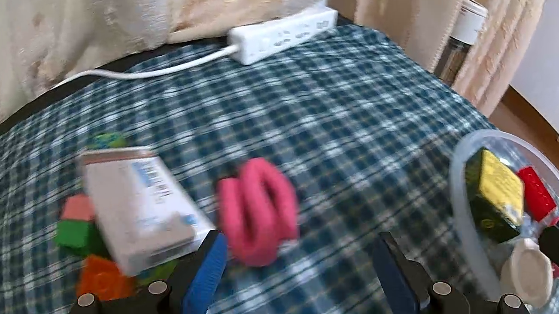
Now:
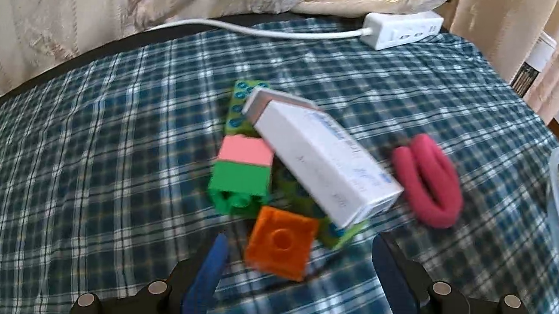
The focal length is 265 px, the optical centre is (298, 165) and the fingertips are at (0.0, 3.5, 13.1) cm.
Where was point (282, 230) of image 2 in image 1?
[101, 274]
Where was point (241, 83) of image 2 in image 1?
[97, 138]
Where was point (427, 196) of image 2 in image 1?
[244, 231]
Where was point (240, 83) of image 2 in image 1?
[97, 138]
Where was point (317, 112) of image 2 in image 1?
[142, 159]
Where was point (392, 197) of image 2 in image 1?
[185, 241]
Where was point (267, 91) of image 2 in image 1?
[91, 153]
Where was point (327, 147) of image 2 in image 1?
[122, 201]
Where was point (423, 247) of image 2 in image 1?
[242, 285]
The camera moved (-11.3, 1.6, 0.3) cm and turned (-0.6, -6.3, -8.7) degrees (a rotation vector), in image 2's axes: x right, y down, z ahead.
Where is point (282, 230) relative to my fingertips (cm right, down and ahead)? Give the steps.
In image 1: (101, 274)
Lens distortion: too large to triangulate
Depth by eye ~ 13.5 cm
Right of the camera = (x - centre x) * depth / focal length = (282 - 298) * 13.5 / 265 = -0.8 cm
Down from the camera = (y - centre y) * depth / focal length = (230 - 165) * 13.5 / 265 = 3.3 cm
Offset = (right, down, depth) - fingertips = (-0.8, 3.3, 13.5) - (0.0, 3.5, 13.1) = (-0.8, -0.2, 0.4) cm
Between the fingers? yes
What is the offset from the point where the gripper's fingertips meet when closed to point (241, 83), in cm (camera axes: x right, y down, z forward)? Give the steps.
In image 1: (97, 138)
Lens distortion: too large to triangulate
Depth by eye ~ 21.7 cm
Right of the camera ~ -4.8 cm
Down from the camera ~ -7.0 cm
Offset = (right, down, depth) - fingertips = (-4.8, -7.0, 21.7) - (0.0, 3.5, 13.1) = (-4.8, -10.5, 8.6) cm
Between the fingers? no
